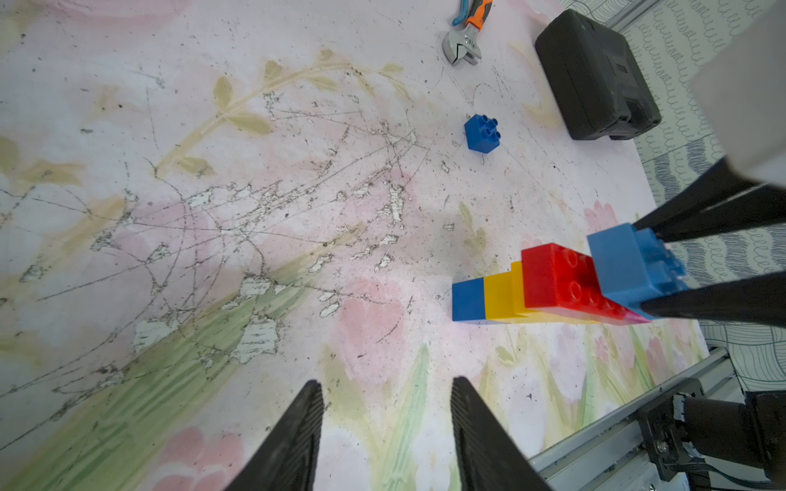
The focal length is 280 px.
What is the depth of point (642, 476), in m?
0.312
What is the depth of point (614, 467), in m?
0.299
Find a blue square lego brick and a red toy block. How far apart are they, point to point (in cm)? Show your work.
Blue square lego brick: at (640, 270), depth ≈ 12.7 cm
Red toy block: at (561, 278), depth ≈ 14.2 cm
Difference in the image plane ≈ 2.7 cm
Depth difference = 14.2 - 12.7 = 1.5 cm
Total distance = √(difference in the image plane² + depth difference²) = √(2.7² + 1.5²) = 3.1 cm
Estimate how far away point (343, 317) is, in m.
0.200
